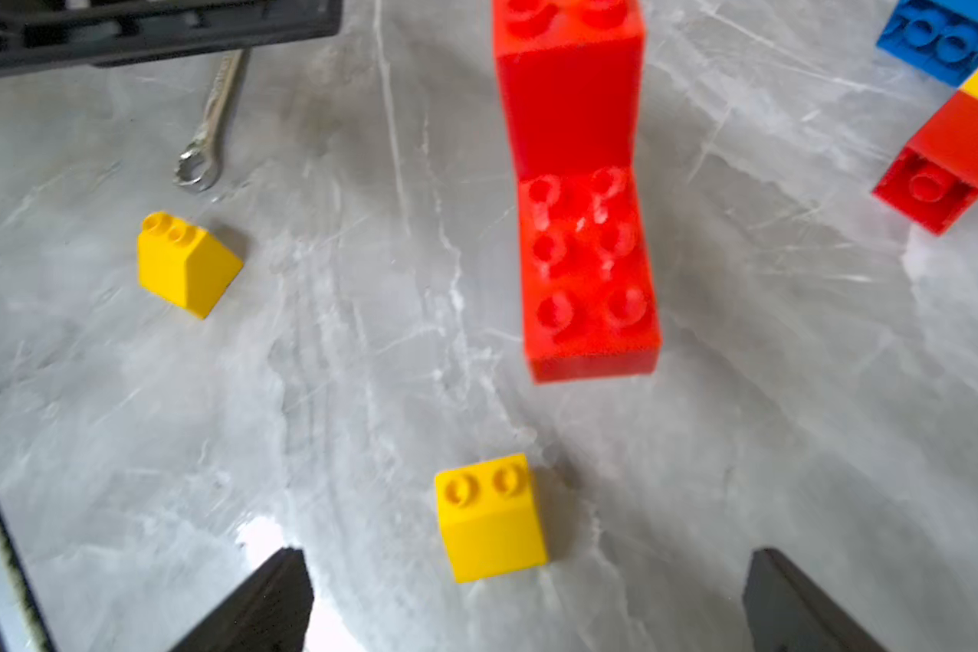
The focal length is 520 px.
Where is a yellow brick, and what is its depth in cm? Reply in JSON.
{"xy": [490, 524], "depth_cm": 16.8}
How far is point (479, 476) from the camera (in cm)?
17.3
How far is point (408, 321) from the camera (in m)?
0.235
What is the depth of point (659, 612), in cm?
17.5
